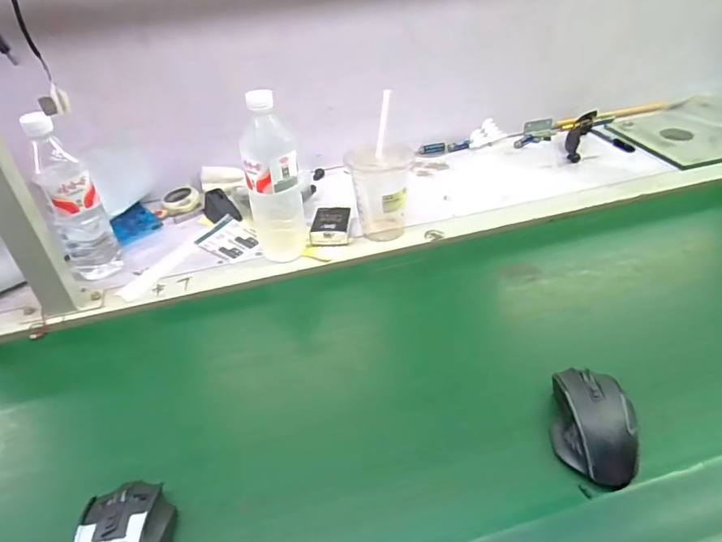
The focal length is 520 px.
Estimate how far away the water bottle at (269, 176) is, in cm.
69.1
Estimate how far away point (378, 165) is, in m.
0.686
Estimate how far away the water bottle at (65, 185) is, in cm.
68.0
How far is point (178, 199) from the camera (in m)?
0.859
